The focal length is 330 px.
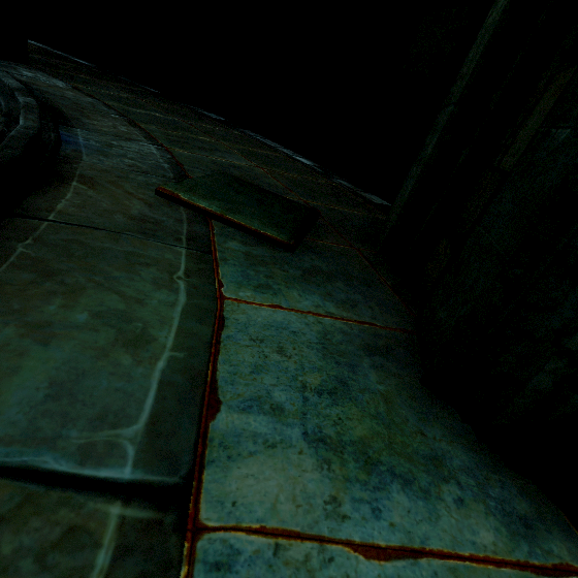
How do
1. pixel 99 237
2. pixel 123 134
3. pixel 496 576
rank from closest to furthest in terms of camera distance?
1. pixel 496 576
2. pixel 99 237
3. pixel 123 134

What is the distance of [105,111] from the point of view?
10.1 feet

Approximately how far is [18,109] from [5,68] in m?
1.72

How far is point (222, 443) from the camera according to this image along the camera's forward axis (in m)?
0.69

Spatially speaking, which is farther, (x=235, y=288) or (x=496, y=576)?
(x=235, y=288)

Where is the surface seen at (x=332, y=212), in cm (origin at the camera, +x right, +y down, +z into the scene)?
(36, -63, 273)

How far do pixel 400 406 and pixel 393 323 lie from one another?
0.49 m

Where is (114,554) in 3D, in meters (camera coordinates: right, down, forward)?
(-0.26, 0.40, 0.49)

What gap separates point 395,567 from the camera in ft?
1.97

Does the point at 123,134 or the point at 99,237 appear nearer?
the point at 99,237

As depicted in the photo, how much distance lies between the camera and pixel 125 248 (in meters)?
1.21

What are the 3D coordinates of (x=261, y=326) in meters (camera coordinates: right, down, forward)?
(-0.09, 0.12, 1.08)

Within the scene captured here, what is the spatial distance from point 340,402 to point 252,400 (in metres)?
0.25

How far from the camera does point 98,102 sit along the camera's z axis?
11.0 ft

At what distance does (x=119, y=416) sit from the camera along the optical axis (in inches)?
26.3

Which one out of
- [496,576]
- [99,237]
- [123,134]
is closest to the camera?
[496,576]

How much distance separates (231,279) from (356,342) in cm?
53

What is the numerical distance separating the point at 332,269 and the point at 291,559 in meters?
1.28

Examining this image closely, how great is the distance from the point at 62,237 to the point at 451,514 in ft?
4.54

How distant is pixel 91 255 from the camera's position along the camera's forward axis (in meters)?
1.10

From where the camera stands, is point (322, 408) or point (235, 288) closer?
point (322, 408)

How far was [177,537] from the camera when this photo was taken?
0.53 metres

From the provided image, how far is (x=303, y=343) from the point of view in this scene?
108cm
